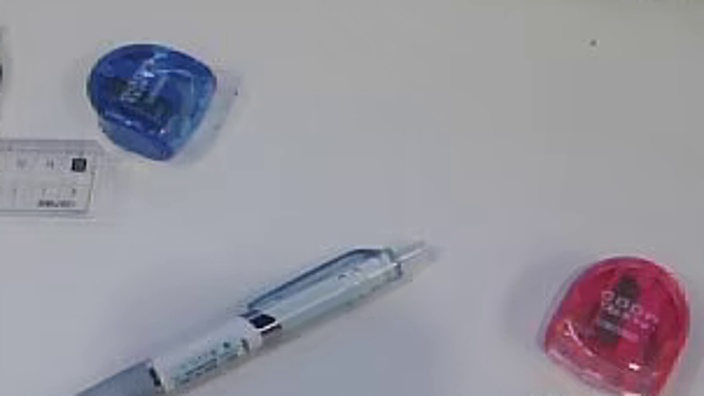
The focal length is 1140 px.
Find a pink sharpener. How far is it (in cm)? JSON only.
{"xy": [621, 331], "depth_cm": 33.7}
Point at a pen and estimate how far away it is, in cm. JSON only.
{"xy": [234, 350], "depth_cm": 34.9}
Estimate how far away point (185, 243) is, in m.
0.378
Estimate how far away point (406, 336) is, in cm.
35.7
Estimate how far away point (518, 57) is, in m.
0.406
